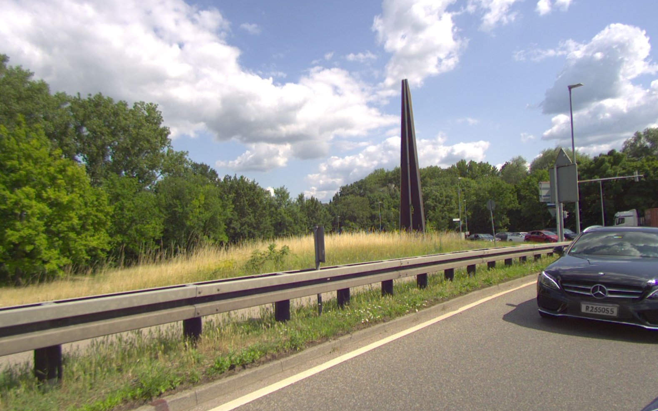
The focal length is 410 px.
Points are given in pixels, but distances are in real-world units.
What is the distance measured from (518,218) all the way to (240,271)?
74.2m

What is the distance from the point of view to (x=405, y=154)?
30.8m

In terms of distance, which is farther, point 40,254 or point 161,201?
point 161,201

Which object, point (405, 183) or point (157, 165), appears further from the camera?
point (157, 165)

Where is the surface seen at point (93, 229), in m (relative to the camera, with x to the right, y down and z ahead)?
(-24.99, 2.49, 42.73)

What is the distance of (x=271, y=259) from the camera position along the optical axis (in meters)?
13.1

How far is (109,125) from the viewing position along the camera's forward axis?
69.6 metres

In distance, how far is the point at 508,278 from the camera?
403 inches

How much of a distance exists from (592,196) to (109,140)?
75613 mm

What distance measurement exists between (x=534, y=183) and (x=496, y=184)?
923cm

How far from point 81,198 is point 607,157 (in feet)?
229

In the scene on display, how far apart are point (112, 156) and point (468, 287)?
232 feet

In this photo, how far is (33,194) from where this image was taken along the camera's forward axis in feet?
118

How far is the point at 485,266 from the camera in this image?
11.7 m

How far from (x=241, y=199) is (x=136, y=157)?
21.9 m

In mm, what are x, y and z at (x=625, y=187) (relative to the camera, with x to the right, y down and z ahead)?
(42010, -2441, 60681)

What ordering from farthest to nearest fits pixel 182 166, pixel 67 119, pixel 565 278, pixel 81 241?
1. pixel 182 166
2. pixel 67 119
3. pixel 81 241
4. pixel 565 278

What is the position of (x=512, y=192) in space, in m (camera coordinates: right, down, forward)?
(32.02, -2.13, 73.72)

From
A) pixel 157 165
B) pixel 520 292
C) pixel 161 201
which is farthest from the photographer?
pixel 157 165

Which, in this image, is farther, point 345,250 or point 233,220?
point 233,220

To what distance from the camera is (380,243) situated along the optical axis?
19.3 m

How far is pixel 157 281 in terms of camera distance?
10.4 m

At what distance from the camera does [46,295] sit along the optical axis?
8837mm
